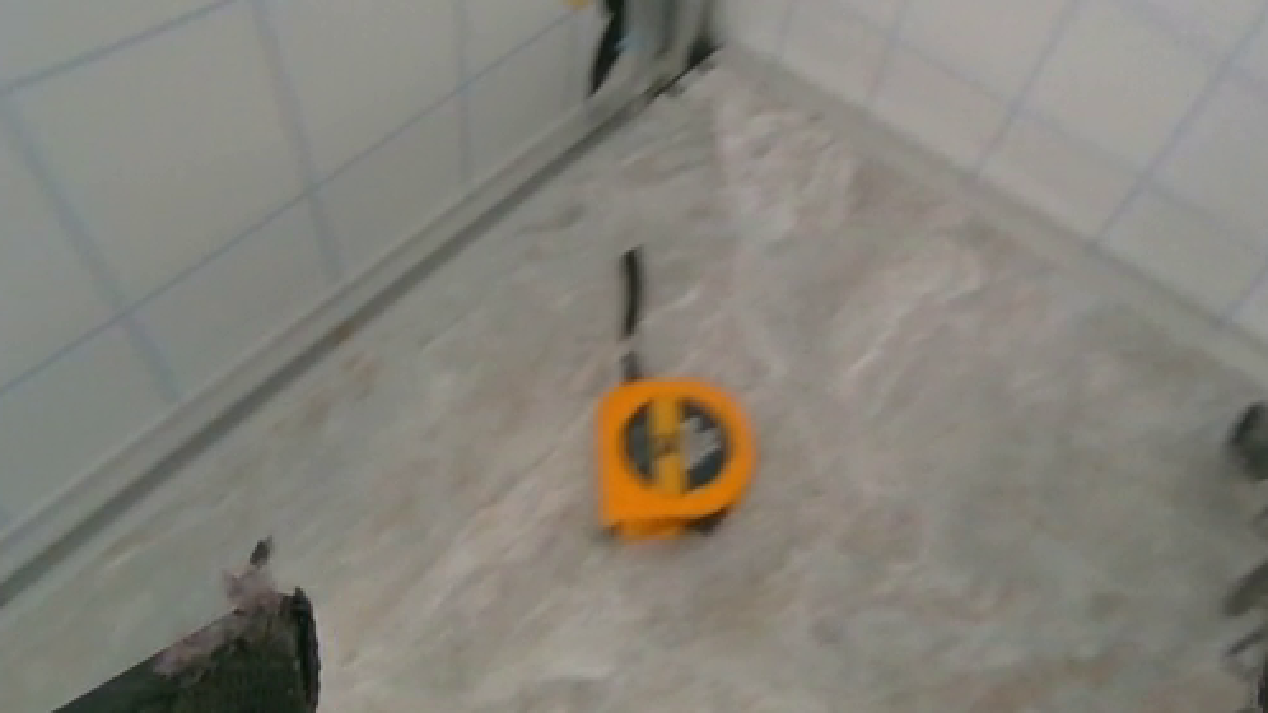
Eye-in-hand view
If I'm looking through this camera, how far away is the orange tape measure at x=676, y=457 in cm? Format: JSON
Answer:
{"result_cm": 36.8}
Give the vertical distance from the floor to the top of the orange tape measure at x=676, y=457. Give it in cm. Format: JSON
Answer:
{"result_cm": 2.1}
